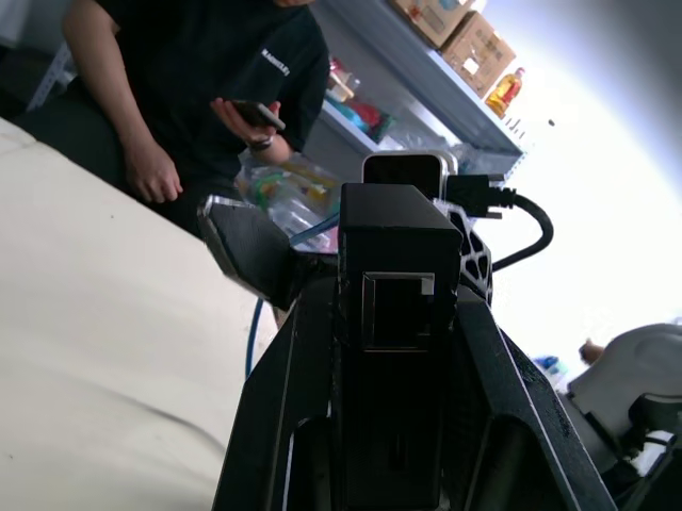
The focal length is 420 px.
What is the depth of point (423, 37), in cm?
138.2
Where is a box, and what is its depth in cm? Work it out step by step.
Location: (476, 53)
Endpoints: (456, 31), (499, 75)
Size in pixels = √((499 - 456)² + (75 - 31)²) = 62 px
Real size ≈ 22.2 cm
Distance = focal length · real size / size in pixels = 420 · 22.2 / 62 = 150.4 cm
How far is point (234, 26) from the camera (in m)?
0.90
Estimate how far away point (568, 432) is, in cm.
6.0
